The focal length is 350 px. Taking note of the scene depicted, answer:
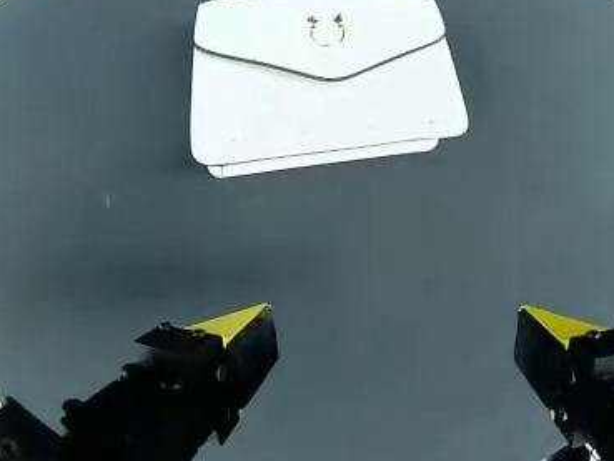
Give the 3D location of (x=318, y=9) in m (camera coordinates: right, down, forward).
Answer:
(0.001, -0.159, 0.221)

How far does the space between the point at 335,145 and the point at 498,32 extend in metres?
0.248

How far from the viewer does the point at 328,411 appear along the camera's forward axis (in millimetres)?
303

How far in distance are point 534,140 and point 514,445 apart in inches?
14.93

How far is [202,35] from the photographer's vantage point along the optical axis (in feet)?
0.707

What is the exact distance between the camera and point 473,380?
315mm

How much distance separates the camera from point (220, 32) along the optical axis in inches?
8.52

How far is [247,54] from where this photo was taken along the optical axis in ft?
0.713

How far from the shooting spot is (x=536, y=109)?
303mm

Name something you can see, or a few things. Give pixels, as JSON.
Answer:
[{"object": "gold ring clasp", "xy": [323, 32]}]

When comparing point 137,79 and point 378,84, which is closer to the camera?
point 378,84

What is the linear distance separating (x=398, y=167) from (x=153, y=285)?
0.237 metres

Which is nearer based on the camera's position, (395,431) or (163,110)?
(163,110)

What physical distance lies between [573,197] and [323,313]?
0.994 ft

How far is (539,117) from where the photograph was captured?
30.4 centimetres

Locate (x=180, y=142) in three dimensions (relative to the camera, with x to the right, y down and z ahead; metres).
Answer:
(-0.109, -0.069, 0.277)

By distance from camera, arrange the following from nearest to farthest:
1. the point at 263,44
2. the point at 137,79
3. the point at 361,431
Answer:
the point at 263,44, the point at 137,79, the point at 361,431

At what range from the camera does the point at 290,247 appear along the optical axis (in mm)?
291
